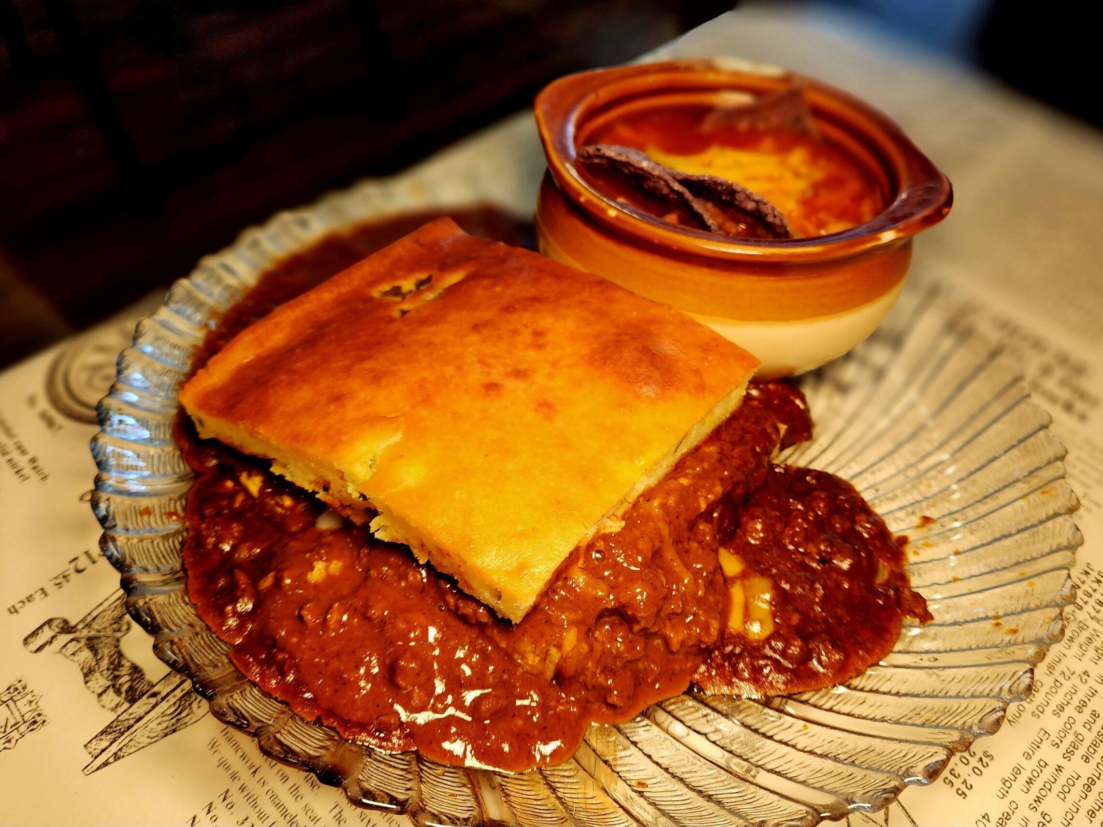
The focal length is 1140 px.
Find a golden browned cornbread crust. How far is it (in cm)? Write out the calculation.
Pixel: (472, 402)
Endpoints: (185, 387), (730, 412)
Span in the image = √((730 − 185)² + (412 − 387)²) = 546 px
Actual span ≈ 14.5 cm
Distance from the camera = focal length × actual span / span in the image = 1140 × 14.5 / 546 = 30.3 cm
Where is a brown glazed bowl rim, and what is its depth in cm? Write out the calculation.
Pixel: (823, 103)
Endpoints: (538, 121), (950, 199)
Span in the image = √((950 − 538)² + (199 − 121)²) = 419 px
Actual span ≈ 13.2 cm
Distance from the camera = focal length × actual span / span in the image = 1140 × 13.2 / 419 = 35.9 cm
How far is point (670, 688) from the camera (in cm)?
29.5
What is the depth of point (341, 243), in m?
0.41
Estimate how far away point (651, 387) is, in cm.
30.8
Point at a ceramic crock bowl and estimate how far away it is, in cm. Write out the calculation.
Pixel: (725, 271)
Endpoints: (543, 145), (907, 271)
Span in the image = √((907 − 543)² + (271 − 145)²) = 385 px
Actual span ≈ 11.8 cm
Distance from the camera = focal length × actual span / span in the image = 1140 × 11.8 / 385 = 34.9 cm
